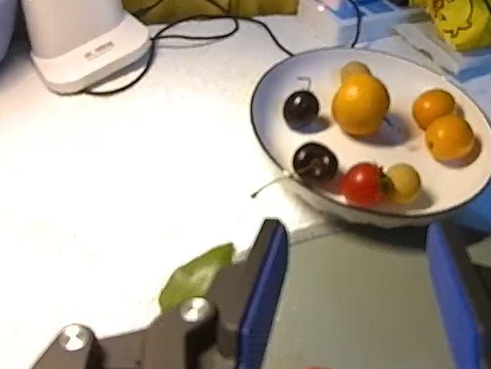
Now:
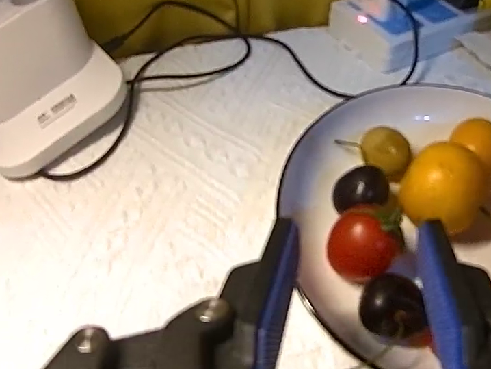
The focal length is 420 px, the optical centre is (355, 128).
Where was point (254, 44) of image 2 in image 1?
[240, 22]
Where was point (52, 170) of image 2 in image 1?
[93, 89]
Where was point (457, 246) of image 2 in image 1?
[368, 145]
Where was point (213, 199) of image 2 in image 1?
[207, 110]
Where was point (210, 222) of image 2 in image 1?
[204, 122]
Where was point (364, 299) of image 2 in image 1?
[299, 153]
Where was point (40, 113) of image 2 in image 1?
[86, 51]
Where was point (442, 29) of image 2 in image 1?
[381, 18]
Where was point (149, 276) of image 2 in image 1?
[161, 149]
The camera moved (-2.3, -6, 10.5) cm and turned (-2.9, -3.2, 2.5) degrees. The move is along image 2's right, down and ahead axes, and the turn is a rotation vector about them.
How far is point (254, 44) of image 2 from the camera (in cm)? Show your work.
Same point in image 1: (240, 22)
Lens distortion: too large to triangulate
Depth by eye: about 30.9 cm
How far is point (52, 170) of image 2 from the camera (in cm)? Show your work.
Same point in image 1: (93, 89)
Lens distortion: too large to triangulate
Depth by eye: about 19.2 cm
